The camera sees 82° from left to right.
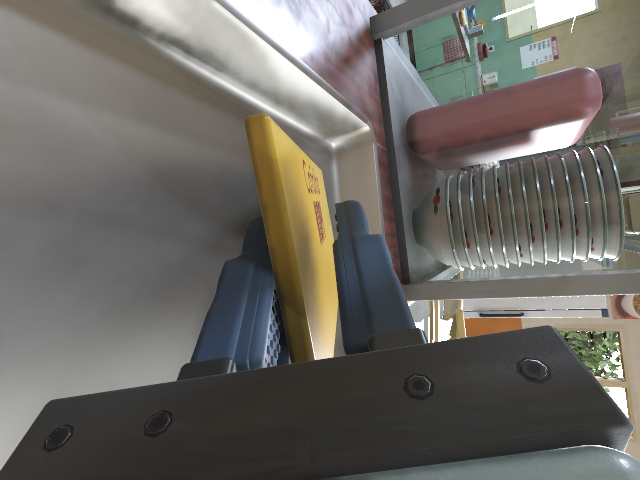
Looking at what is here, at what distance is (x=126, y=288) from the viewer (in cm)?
16.3

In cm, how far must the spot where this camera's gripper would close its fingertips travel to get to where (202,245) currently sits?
8.0

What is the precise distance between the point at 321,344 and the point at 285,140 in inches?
2.94

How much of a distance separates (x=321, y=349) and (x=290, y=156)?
2.81 inches

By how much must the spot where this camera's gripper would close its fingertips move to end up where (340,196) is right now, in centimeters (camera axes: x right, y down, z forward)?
(2.4, -4.1, 20.4)

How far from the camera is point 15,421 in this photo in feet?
0.406

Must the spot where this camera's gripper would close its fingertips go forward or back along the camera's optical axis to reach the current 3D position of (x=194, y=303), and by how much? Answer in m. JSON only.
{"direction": "forward", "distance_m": 0.042}

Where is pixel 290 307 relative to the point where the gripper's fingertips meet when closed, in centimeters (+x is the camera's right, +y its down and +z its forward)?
(-0.5, 2.1, -4.1)

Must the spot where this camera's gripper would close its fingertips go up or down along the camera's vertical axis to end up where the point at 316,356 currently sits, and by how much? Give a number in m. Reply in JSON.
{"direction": "down", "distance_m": 0.038}

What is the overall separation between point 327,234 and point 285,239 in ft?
0.495

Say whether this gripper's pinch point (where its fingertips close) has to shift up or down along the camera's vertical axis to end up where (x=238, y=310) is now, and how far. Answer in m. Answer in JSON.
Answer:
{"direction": "down", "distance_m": 0.019}

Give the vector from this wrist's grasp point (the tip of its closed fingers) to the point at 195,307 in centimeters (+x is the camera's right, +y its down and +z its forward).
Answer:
(-6.2, 3.7, 4.2)

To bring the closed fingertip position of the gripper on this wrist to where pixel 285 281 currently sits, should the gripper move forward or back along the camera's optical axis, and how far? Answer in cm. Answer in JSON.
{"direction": "back", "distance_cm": 4.2}

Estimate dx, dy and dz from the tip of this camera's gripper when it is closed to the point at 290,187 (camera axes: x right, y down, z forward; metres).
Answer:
(-0.006, -0.017, -0.029)

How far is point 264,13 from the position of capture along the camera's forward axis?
0.292 metres

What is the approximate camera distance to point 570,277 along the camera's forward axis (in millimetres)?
427

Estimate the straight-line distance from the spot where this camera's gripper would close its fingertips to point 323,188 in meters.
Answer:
0.157

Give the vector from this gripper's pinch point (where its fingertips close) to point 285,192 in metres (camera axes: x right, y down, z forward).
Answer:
(-0.007, -0.014, -0.041)

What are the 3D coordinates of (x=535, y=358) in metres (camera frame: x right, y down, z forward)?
(0.034, 0.019, 0.059)

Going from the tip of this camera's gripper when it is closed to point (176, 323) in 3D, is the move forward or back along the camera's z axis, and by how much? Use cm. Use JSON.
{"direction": "forward", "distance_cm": 3.0}
